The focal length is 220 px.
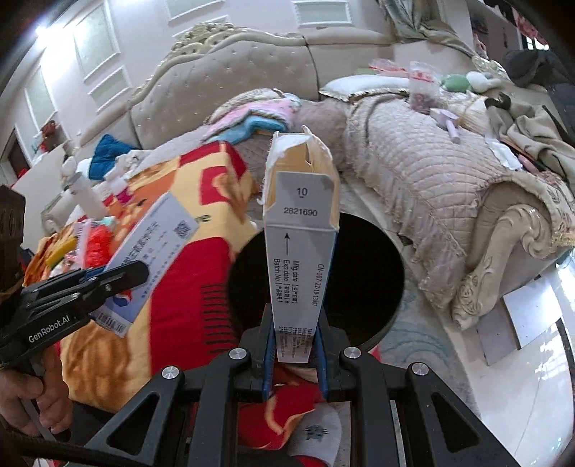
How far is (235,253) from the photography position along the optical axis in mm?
298

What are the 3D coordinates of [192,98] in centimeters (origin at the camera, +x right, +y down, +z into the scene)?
(-68.7, -111.6, 118.2)

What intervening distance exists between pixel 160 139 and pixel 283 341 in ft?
6.126

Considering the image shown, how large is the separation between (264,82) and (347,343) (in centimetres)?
168.5

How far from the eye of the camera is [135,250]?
0.143 metres

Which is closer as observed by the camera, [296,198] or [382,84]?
[296,198]

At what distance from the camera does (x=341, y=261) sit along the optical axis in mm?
322

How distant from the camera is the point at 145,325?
206 mm

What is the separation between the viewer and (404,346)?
0.562 meters

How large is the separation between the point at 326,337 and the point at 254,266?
0.674 feet

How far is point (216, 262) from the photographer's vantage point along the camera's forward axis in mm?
261

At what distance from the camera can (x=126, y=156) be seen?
1136 millimetres

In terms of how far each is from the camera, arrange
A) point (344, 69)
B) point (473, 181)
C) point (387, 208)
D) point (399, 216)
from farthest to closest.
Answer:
point (344, 69)
point (387, 208)
point (399, 216)
point (473, 181)

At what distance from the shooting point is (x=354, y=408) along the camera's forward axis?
54 millimetres

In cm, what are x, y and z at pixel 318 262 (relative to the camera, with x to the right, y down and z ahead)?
(0.9, 0.2, 6.6)

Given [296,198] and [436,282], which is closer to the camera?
[296,198]

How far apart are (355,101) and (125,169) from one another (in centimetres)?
152.7

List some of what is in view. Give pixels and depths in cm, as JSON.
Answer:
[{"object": "white medicine carton", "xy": [302, 230], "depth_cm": 5.9}, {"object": "quilted sofa", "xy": [413, 172], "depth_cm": 59.8}]
